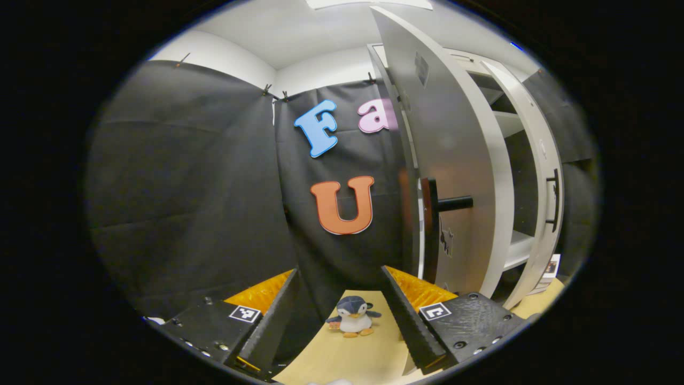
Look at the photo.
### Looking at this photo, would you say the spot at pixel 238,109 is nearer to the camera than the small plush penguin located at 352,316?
No.

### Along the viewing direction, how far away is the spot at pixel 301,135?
998mm.

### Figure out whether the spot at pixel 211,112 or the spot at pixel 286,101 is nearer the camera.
The spot at pixel 211,112.

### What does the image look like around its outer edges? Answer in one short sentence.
The edges are black because the wide fisheye view is surrounded by a dark border.

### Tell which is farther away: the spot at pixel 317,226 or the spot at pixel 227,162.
The spot at pixel 317,226.

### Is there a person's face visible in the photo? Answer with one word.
No

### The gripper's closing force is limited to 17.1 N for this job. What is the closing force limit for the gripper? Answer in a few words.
17.1 N

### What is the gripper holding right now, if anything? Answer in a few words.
Nothing, the jaws are open.

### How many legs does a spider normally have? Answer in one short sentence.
A spider normally has eight legs.

